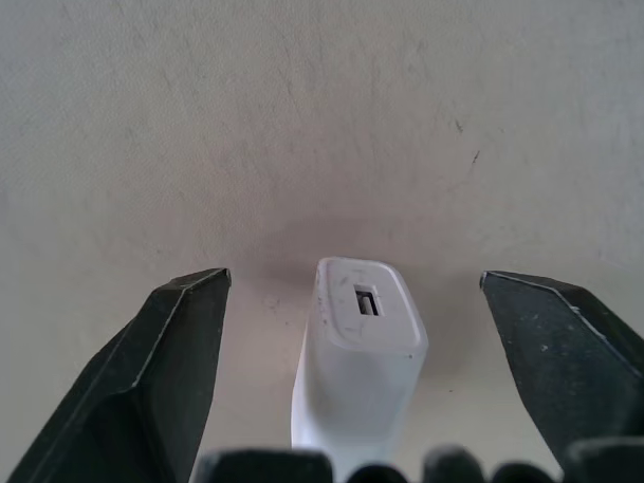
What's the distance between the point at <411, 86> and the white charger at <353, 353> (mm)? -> 62 mm
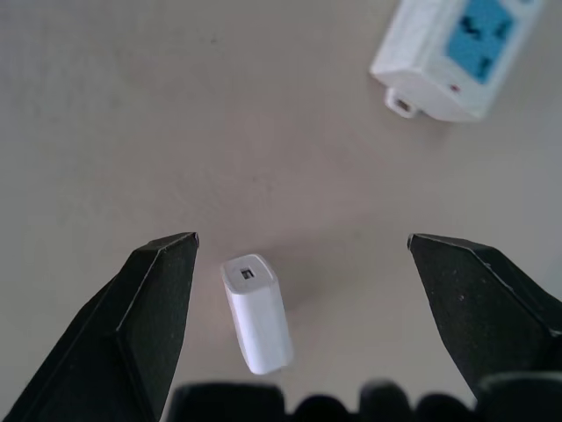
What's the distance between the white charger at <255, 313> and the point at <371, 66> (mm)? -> 148 mm
